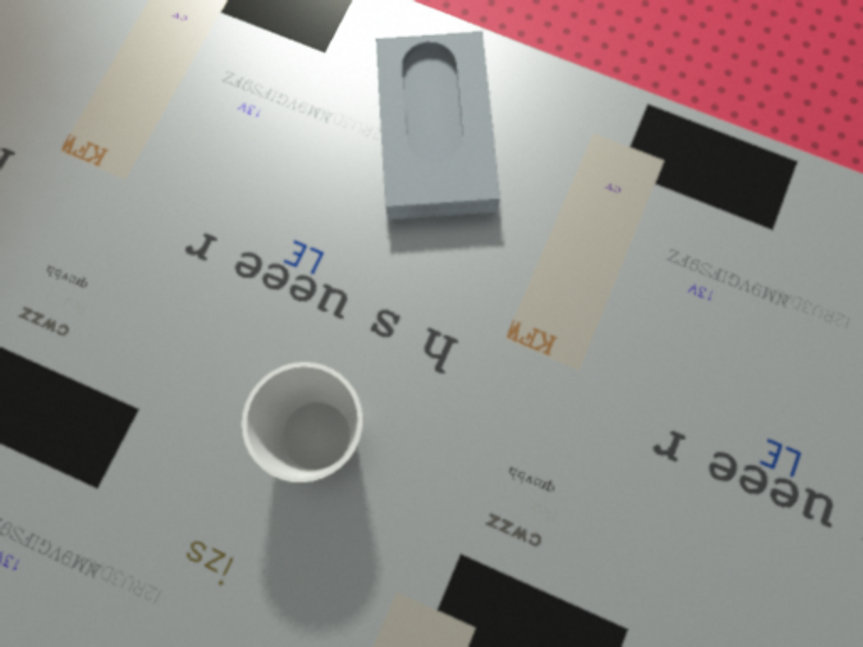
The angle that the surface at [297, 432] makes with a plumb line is 90°.
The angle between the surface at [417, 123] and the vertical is 90°.
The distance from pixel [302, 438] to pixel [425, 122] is 27 cm.
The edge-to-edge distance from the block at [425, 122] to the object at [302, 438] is 15 cm.
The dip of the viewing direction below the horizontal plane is 75°.
